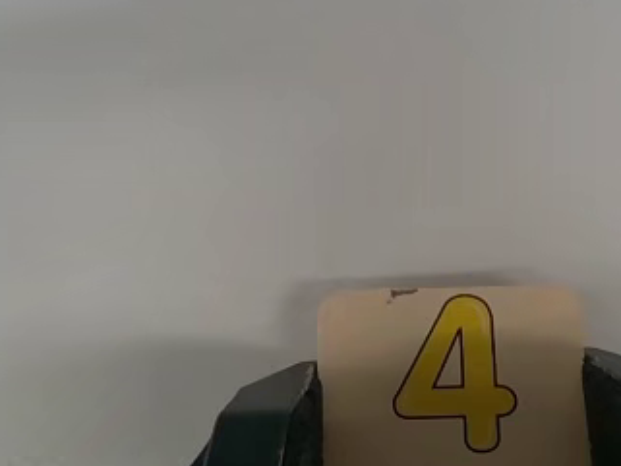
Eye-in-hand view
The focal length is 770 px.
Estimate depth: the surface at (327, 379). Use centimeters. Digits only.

9.6

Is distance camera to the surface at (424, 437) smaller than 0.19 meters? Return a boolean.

true

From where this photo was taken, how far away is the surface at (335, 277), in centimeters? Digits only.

10.7

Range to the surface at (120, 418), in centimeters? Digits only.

10.3

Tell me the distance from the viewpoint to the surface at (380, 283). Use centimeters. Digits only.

10.6

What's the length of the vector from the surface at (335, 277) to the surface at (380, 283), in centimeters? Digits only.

0.6

